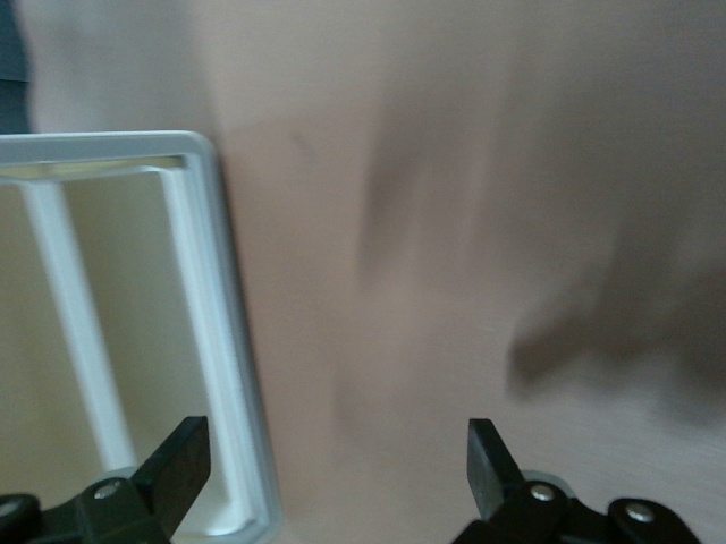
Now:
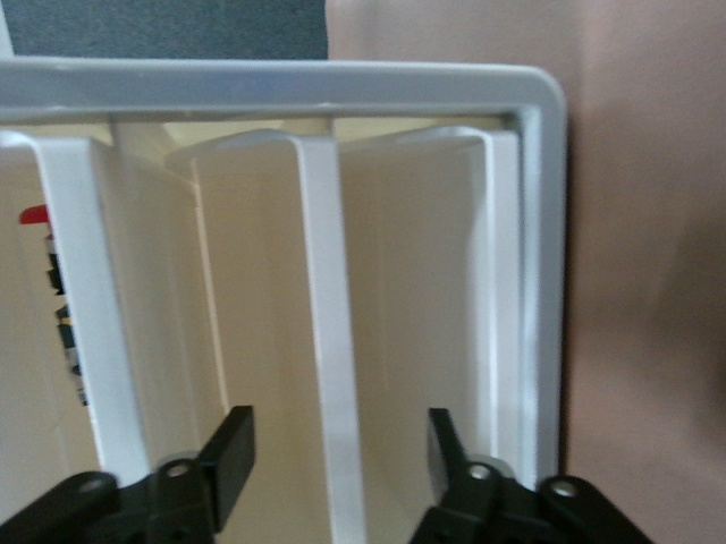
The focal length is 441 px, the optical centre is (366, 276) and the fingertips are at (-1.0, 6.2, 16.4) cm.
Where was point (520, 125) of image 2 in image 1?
[186, 162]
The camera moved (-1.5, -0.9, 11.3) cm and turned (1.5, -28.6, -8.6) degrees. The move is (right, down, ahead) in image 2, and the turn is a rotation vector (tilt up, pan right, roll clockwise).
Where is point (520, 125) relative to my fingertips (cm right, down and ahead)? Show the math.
Match in image 1: (186, 162)
Lens distortion: small
Without the rotation = (186, 162) rotated by (-1.5, 28.6, 8.6) degrees = (432, 173)
Disparity in x = 432 - 520 = -88 px
Pixels from centre = 432 - 366 = 66 px
Depth = (focal length · move right - pixels from centre · move ahead) / disparity = (441 · (-1.5) - 66 · 11.3) / (-88) = (-661.5 - 745.8) / (-88) = -1407.3 / (-88) = 16.0 cm
Right of the camera = (x - centre x) · depth / focal length = (520 - 366) · 16.0 / 441 = 5.6 cm
Down from the camera = (y - centre y) · depth / focal length = (125 - 276) · 16.0 / 441 = -5.5 cm
From the fingertips = (right, down, depth) - fingertips = (5.6, -5.5, 16.0) - (-1.0, 6.2, 16.4) = (6.6, -11.7, -0.4) cm
Between the fingers? no
